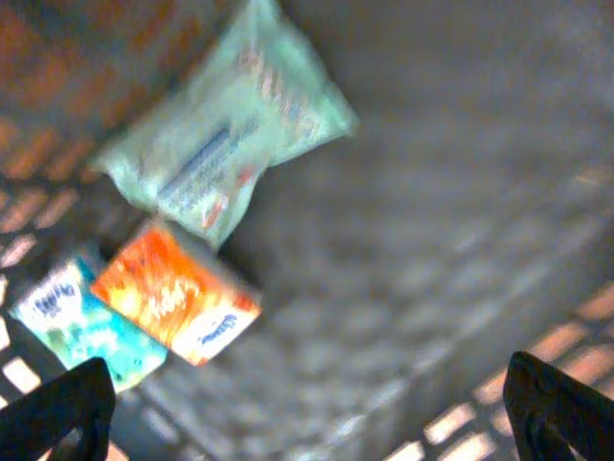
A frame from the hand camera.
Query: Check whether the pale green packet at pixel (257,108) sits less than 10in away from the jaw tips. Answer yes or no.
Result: Yes
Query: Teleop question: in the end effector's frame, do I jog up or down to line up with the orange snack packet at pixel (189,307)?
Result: Down
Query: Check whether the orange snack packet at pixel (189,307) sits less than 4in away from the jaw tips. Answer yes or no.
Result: No
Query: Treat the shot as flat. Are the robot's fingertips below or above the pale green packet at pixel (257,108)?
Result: Below
